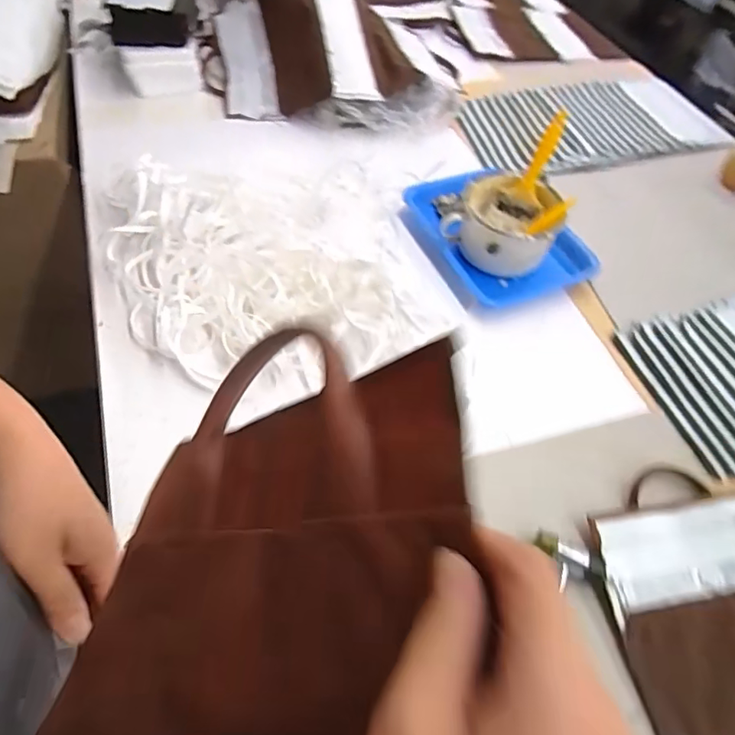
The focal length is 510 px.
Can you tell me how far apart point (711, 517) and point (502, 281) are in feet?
1.343

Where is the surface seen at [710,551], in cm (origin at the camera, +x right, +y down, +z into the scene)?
(37.2, 19.9, 55.9)

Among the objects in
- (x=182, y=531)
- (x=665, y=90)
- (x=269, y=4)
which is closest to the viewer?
(x=182, y=531)

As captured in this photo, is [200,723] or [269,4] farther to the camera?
[269,4]

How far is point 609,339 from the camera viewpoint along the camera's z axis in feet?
2.415

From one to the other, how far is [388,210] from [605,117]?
23.39 inches

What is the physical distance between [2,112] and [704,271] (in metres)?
1.208

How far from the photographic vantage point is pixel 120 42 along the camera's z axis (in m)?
0.971

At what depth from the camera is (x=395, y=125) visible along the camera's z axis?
3.252 feet

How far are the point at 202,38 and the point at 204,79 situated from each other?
100mm

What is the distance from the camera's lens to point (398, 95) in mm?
1023

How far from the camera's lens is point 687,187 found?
945 millimetres

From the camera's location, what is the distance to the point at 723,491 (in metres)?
0.607

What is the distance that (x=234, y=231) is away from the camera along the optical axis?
747 mm

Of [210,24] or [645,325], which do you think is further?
[210,24]

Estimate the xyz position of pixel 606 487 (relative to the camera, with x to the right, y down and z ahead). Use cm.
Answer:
(27.6, 13.9, 59.4)

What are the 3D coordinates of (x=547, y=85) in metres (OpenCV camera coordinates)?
(0.406, -0.637, 1.151)

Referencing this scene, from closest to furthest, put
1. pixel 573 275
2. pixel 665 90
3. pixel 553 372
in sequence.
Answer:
1. pixel 553 372
2. pixel 573 275
3. pixel 665 90

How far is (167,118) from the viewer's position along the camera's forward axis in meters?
0.994

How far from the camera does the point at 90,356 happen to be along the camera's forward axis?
118.1 centimetres

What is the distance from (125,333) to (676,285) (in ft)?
2.632

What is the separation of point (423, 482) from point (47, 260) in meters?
1.161
